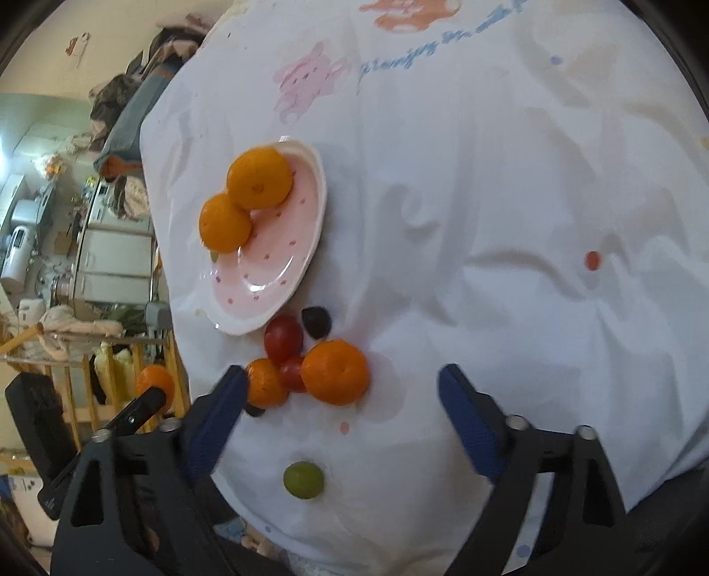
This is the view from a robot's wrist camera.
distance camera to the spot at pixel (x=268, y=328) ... 0.212m
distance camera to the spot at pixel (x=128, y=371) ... 1.297m
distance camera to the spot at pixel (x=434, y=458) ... 0.129m
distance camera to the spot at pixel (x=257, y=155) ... 0.210m
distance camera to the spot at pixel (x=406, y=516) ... 0.126m
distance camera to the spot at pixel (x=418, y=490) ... 0.128m
